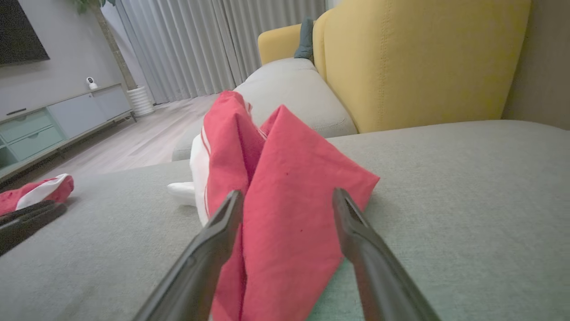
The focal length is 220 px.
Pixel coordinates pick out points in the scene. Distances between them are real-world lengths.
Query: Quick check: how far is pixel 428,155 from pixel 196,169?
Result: 0.291 m
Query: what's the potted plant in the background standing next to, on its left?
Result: a low cabinet
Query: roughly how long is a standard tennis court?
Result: a tennis court is about 23.8 metres (78 feet) long.
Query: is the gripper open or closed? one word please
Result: open
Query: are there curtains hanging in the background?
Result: yes, there are grey curtains hanging at the back of the room.
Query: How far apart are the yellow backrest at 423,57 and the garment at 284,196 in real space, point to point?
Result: 0.456 m
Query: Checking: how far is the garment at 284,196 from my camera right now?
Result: 0.165 m
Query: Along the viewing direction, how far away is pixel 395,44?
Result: 0.449 m
